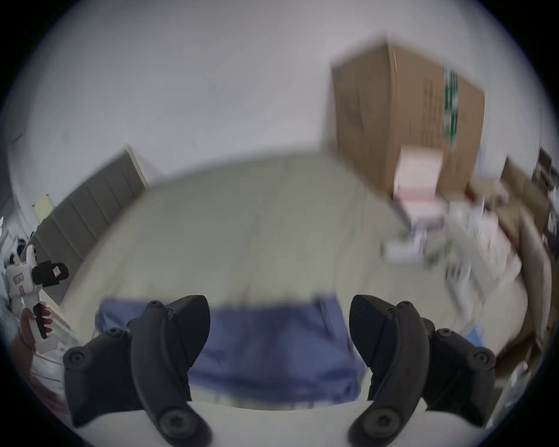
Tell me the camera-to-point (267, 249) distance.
Approximately 17.3 inches.

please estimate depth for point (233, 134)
About 36.8 inches from the camera.

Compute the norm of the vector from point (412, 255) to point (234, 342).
Around 17.2 inches.

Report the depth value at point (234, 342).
10.2 inches from the camera.

